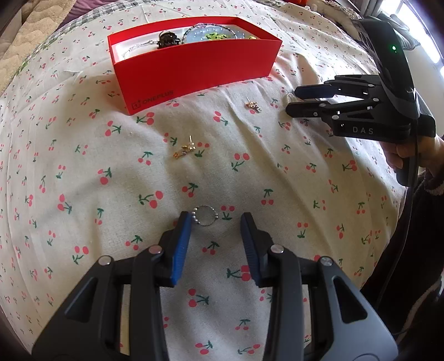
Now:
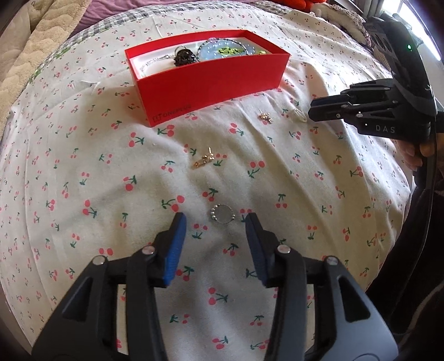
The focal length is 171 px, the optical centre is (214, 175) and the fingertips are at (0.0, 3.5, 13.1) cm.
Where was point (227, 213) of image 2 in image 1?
[207, 210]
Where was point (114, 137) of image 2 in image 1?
[91, 127]
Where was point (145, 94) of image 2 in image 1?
[123, 78]
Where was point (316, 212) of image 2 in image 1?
[307, 208]
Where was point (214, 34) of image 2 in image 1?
[202, 19]
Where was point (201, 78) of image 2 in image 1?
[185, 62]
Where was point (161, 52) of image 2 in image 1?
[145, 37]
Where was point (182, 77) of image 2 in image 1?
[163, 60]
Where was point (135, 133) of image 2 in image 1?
[113, 121]
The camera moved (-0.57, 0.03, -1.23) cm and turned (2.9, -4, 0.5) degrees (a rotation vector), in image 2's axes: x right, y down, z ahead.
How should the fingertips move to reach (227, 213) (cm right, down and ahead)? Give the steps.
In image 1: (207, 210)
Lens distortion: small
Without the rotation = (207, 210) rotated by (-2.9, 4, -0.5) degrees = (219, 219)
Disparity in x = 219 - 227 = -8 px, too small to triangulate
Estimated depth ≈ 12.9 cm
Right of the camera = (x - centre x) * depth / focal length = (227 - 214) * 12.9 / 171 = 1.0 cm
Down from the camera = (y - centre y) * depth / focal length = (213 - 175) * 12.9 / 171 = 2.9 cm
From the fingertips = (right, down, depth) - fingertips = (1.0, 2.9, 12.9) - (0.0, 3.5, 13.1) = (1.0, -0.6, -0.2) cm
Between the fingers? yes
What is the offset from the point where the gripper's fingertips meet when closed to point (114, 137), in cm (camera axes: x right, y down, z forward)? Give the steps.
In image 1: (91, 127)
Lens distortion: too large to triangulate
Estimated depth ≈ 14.0 cm
Right of the camera ≈ -9.6 cm
Down from the camera ≈ -3.6 cm
From the fingertips = (right, down, depth) - fingertips = (-9.6, -3.6, 14.0) - (0.0, 3.5, 13.1) = (-9.6, -7.1, 0.9) cm
Between the fingers? no
